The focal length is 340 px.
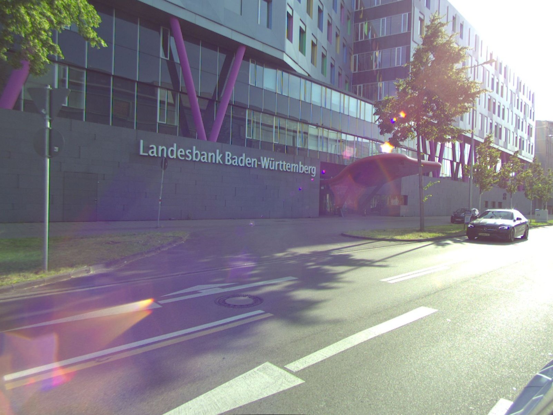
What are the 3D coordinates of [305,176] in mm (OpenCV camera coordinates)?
(2372, -2424, 28103)

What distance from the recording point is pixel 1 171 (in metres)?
14.9

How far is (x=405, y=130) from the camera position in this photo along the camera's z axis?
1898 centimetres

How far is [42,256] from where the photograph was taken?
8368mm

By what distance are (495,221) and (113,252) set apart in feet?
52.3

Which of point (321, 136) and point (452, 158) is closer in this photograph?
point (321, 136)

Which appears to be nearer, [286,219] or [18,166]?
[18,166]

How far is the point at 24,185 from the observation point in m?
15.5

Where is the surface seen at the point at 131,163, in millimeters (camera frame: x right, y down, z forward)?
(-7954, -2310, 18651)

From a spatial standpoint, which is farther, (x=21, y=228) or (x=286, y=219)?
(x=286, y=219)

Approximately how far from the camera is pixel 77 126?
16888 mm

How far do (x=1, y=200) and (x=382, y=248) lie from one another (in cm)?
1617

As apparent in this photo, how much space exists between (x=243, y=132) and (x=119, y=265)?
18.7 m

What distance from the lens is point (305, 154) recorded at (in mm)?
29672

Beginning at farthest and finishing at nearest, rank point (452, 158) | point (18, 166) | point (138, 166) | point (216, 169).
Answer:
point (452, 158)
point (216, 169)
point (138, 166)
point (18, 166)

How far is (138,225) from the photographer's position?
1643cm

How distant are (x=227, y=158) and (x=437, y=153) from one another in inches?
1301

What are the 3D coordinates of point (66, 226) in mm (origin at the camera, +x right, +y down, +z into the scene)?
(-8968, 793, 14535)

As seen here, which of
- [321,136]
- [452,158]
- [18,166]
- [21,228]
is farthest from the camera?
[452,158]

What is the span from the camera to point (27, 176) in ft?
51.1

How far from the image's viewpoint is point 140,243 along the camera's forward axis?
1021 cm

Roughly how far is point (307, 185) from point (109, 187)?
50.5 ft

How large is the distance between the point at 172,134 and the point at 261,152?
688 centimetres
